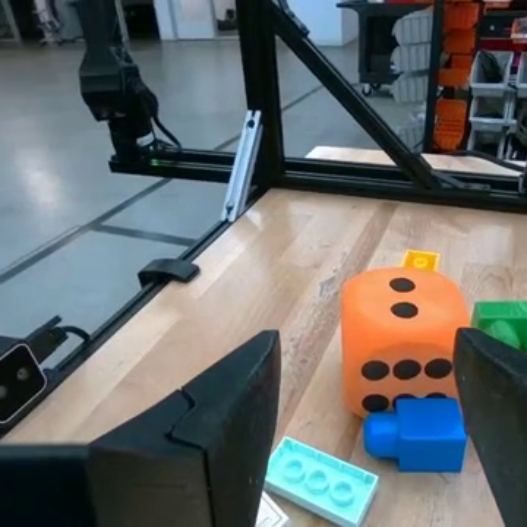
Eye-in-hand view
| the green block at x=520, y=322 sideways distance from gripper (m; count right as positive) | +0.141 |
| the blue block at x=416, y=436 side relative to gripper (left/right) | right |
| tool tip to the blue block at x=416, y=436 along axis (m) | 0.126 |
| the green block at x=520, y=322 along-axis distance ahead of gripper (m) | 0.223 |
| in-hand camera vertical offset from the gripper's centerline to the blue block at x=416, y=436 (m; use signs: + is up) | -0.134 |
